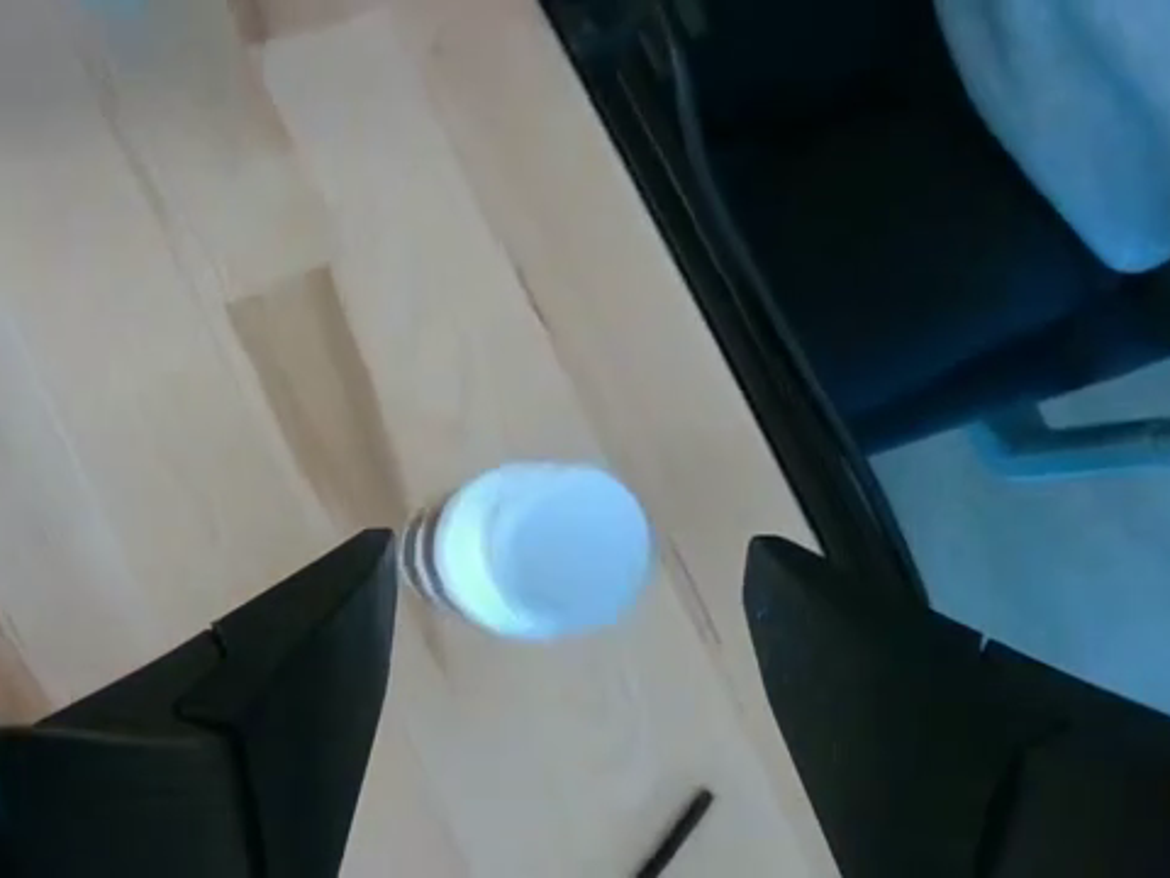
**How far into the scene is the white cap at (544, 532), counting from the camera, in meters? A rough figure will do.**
0.13 meters

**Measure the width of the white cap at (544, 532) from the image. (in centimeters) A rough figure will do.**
3 centimeters

